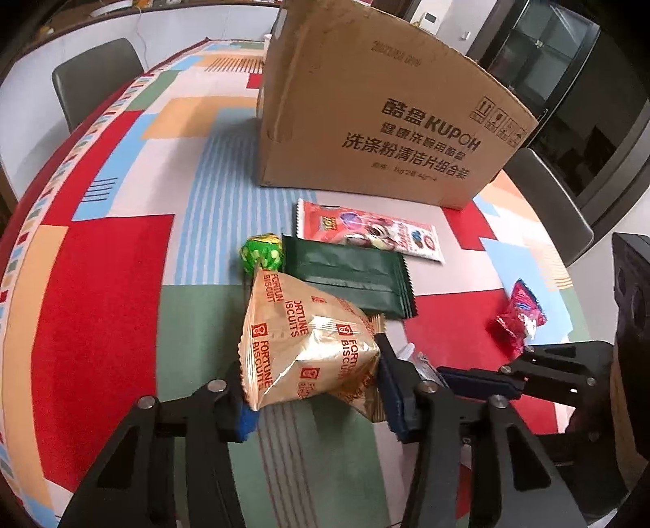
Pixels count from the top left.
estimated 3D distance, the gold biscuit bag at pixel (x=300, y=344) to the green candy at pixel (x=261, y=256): 58 mm
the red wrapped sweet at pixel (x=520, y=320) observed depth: 164 mm
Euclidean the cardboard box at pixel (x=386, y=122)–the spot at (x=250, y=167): 117 mm
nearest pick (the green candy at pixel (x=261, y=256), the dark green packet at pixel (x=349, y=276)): The green candy
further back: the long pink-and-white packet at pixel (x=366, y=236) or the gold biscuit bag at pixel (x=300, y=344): The long pink-and-white packet
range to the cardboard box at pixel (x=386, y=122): 144 mm
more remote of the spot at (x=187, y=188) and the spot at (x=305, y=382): The spot at (x=187, y=188)
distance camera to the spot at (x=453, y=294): 186 mm
